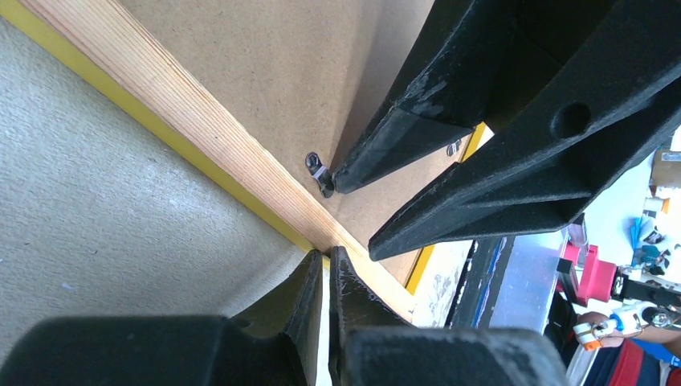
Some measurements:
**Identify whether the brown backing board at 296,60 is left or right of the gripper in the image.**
left

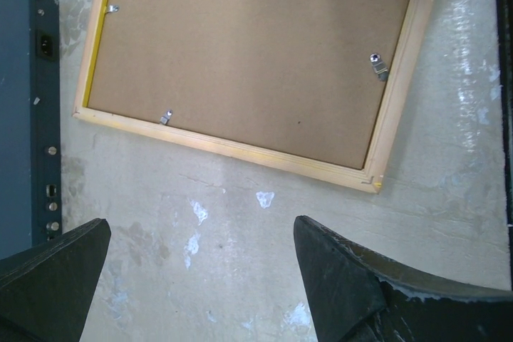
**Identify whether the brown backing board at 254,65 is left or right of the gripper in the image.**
right

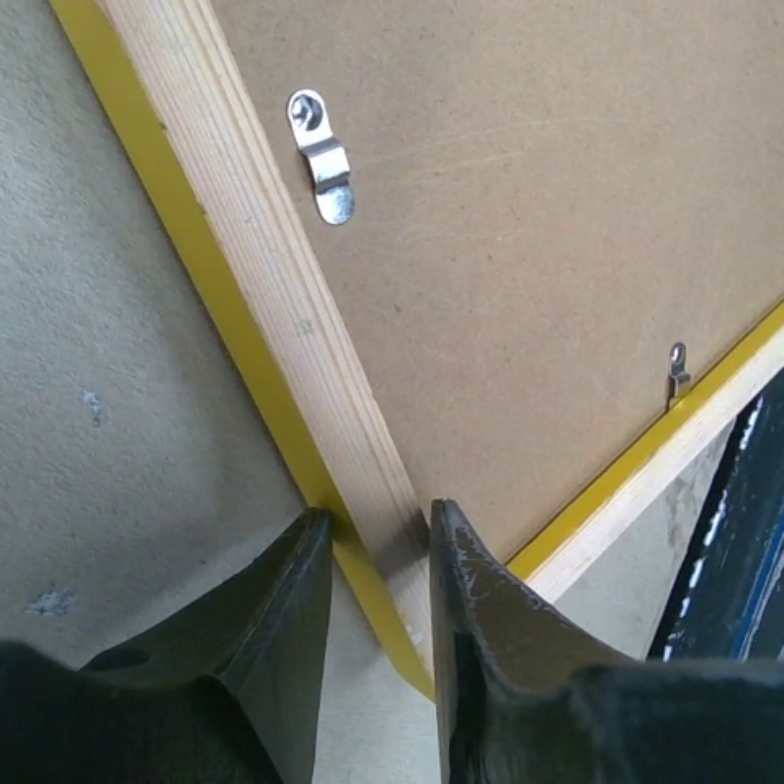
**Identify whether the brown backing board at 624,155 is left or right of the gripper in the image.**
right

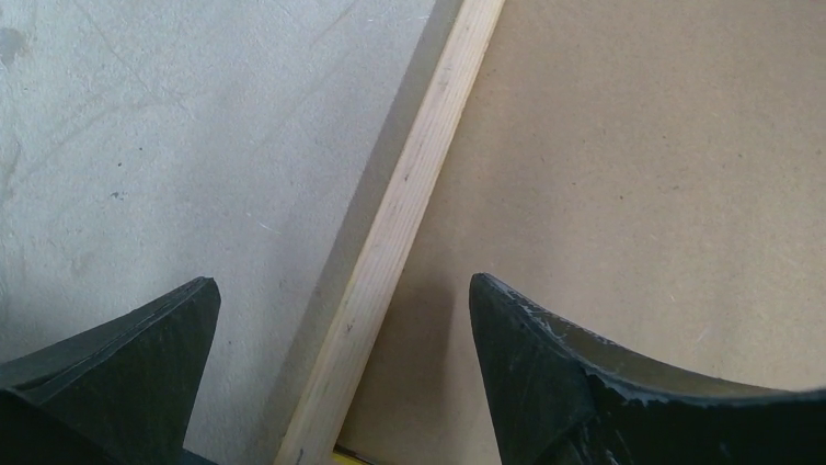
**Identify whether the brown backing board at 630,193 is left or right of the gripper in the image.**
right

